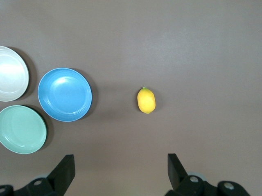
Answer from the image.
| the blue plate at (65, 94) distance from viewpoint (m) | 0.59 |
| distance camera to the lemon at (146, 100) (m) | 0.53 |
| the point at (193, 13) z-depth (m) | 0.52 |
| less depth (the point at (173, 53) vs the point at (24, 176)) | point at (173, 53) |
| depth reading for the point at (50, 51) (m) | 0.57 |
